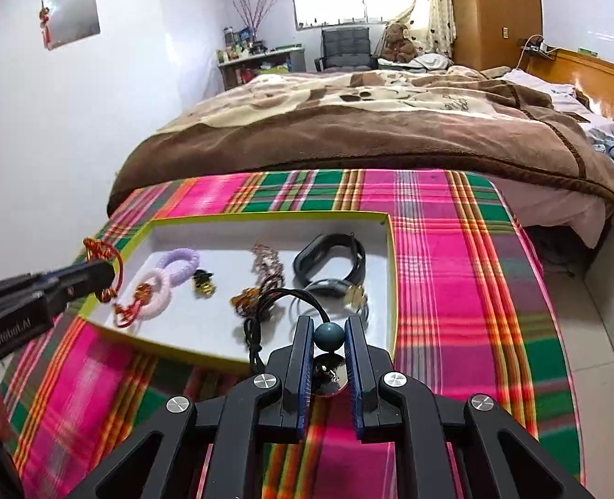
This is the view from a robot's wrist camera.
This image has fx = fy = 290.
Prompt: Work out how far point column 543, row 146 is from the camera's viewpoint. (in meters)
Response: roughly 0.530 m

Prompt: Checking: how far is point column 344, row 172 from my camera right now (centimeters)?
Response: roughly 38.4 cm

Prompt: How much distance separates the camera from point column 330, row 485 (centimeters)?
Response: roughly 12.1 cm

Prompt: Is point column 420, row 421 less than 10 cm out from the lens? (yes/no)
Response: yes

